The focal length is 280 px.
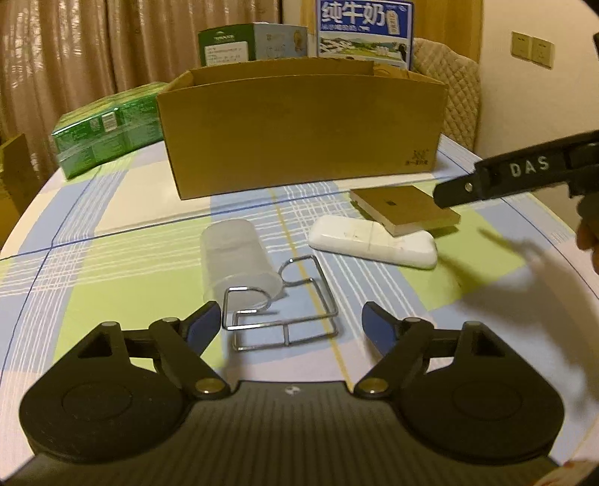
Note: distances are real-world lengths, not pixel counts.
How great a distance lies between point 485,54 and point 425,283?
984 mm

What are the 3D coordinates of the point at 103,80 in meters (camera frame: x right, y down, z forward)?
(-0.972, -0.812, 1.019)

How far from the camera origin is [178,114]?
0.785ft

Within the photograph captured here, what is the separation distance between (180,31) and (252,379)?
150.3cm

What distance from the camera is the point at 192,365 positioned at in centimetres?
6.9

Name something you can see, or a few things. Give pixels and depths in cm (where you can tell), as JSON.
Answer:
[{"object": "white oblong case", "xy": [374, 243], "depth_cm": 22.1}, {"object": "open cardboard box", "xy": [299, 123], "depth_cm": 27.1}, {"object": "flat gold box", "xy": [404, 205], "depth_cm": 25.4}, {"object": "frosted plastic cup", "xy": [234, 258], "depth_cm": 18.9}, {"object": "bent wire rack", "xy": [286, 323]}]

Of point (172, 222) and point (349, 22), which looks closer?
point (172, 222)

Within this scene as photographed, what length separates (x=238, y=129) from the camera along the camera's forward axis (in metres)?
0.26

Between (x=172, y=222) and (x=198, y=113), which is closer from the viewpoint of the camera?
(x=198, y=113)

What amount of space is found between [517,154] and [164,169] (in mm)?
408

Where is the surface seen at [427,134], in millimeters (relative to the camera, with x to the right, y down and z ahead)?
(170, -130, 305)

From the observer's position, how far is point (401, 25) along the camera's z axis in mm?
436

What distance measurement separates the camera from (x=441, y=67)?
0.62m

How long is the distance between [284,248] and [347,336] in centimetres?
9.8

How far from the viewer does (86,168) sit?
38.8 centimetres

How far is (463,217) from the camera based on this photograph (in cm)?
26.9

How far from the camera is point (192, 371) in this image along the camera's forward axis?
66 mm

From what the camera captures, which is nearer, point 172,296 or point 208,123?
point 172,296
